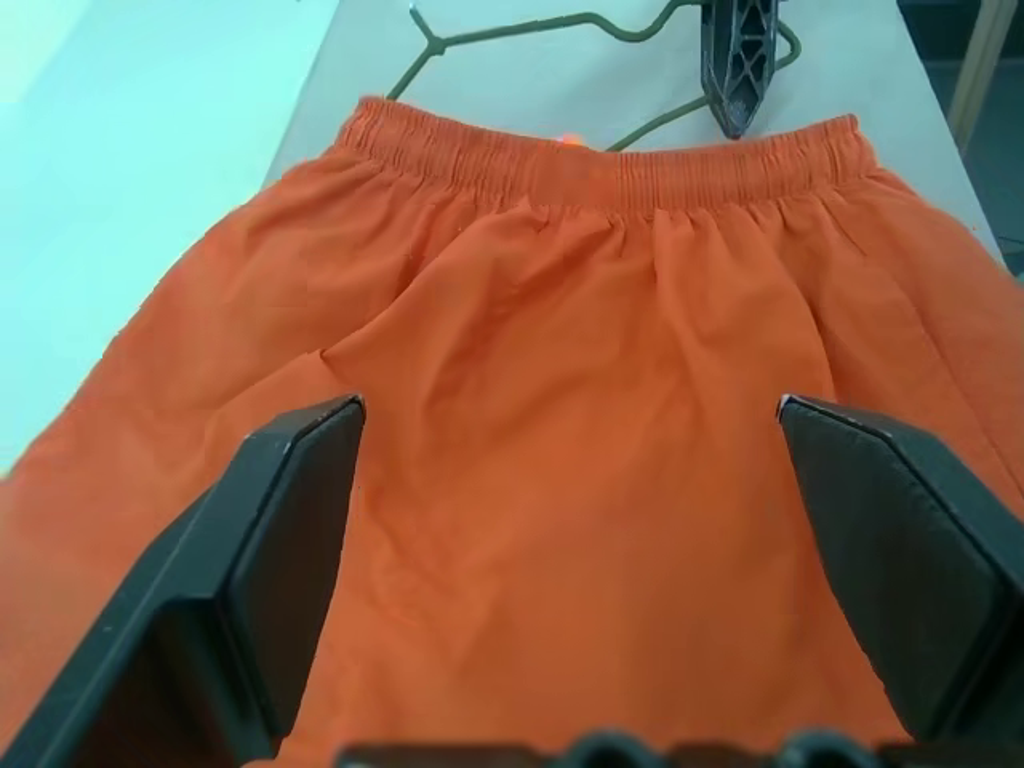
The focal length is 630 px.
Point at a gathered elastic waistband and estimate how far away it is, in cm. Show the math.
Position in the image: (482, 160)
Endpoints: (349, 149), (873, 169)
Apparent span = √((873 - 349)² + (169 - 149)²) = 524 px
True span ≈ 22.8 cm
Depth = focal length · true span / apparent span = 630 · 22.8 / 524 = 27.4 cm
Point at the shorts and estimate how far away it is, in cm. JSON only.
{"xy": [570, 328], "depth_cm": 24.2}
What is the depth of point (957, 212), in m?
0.247
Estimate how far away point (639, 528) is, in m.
0.203
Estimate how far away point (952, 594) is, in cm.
6.5
